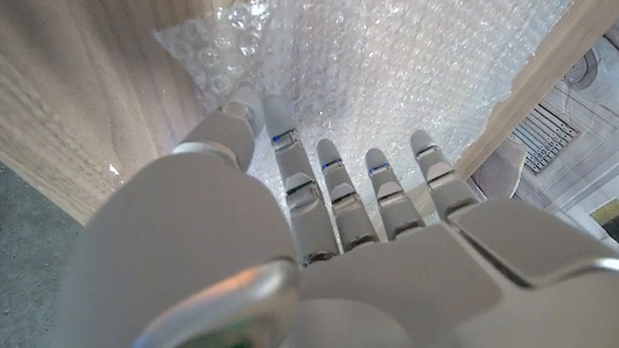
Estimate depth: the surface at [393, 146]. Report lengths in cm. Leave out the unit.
33
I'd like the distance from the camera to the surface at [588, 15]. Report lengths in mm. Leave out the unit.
345
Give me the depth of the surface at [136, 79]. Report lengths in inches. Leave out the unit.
5
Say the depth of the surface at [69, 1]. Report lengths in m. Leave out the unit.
0.11
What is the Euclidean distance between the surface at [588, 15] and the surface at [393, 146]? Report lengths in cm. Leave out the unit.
32
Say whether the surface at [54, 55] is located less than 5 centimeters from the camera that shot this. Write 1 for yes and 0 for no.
0
